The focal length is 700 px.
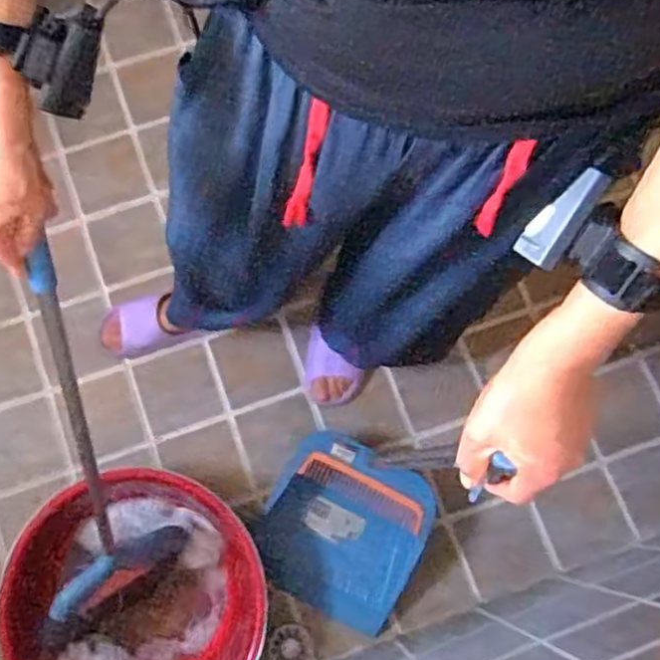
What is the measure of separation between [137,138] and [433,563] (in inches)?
34.83

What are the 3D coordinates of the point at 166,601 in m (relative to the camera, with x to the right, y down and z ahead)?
(-0.266, 0.440, 1.122)

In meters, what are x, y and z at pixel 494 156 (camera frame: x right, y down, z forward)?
(0.100, -0.107, 0.445)

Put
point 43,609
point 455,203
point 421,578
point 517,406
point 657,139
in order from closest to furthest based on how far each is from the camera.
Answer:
point 657,139 → point 517,406 → point 455,203 → point 43,609 → point 421,578

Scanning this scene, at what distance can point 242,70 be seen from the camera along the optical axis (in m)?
0.491

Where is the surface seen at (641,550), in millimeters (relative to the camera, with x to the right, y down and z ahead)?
(490, 351, 1181)

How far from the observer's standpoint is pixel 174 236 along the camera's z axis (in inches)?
31.01

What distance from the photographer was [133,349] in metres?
1.167

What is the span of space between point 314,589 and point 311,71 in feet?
3.045

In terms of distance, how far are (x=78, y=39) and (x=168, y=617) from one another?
94.7 cm

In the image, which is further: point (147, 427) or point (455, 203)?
point (147, 427)

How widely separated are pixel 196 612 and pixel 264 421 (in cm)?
34.4

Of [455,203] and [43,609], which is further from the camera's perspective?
[43,609]

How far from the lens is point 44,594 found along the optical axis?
40.43 inches

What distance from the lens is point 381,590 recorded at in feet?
3.684

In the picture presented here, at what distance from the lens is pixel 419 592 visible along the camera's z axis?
1142 millimetres

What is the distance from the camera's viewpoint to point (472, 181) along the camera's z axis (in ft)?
1.595

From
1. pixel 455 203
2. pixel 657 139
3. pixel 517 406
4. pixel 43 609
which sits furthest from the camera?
pixel 43 609

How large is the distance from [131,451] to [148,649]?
312 mm

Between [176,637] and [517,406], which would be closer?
[517,406]

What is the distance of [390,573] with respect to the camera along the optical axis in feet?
3.697

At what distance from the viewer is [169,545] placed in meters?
1.081

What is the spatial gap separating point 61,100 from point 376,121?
0.205 metres
